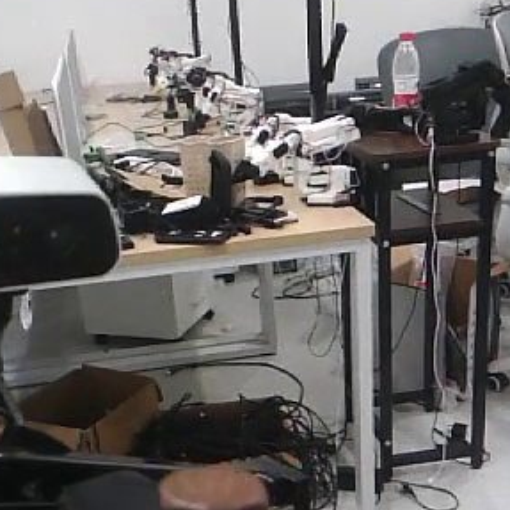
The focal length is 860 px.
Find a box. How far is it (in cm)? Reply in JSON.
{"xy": [95, 409], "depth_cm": 237.6}
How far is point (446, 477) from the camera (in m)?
2.27
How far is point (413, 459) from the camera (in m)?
2.30
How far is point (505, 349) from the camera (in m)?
2.94
